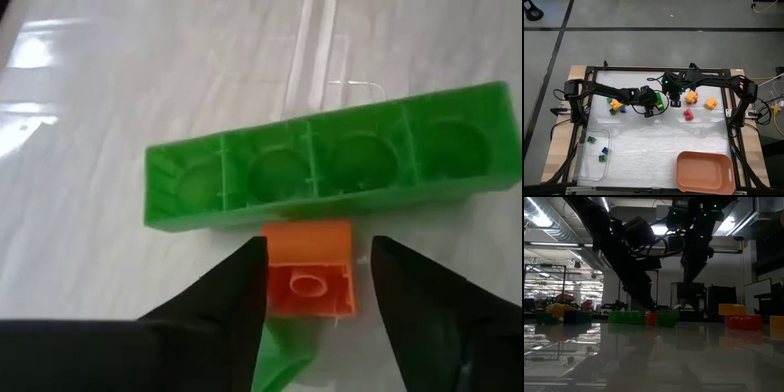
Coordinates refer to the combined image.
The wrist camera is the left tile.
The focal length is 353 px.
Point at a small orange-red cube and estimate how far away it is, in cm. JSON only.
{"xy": [305, 272], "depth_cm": 11.5}
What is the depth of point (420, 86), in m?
0.156
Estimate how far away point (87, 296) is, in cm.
16.9
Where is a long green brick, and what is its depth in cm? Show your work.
Pixel: (339, 169)
Edges: (145, 198), (518, 133)
Span in the image = sqrt((518 - 145)**2 + (198 - 133)**2) = 379 px
Real span ~ 12.5 cm
Distance = focal length * real span / span in the image = 353 * 12.5 / 379 = 11.6 cm
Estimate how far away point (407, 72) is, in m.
0.160
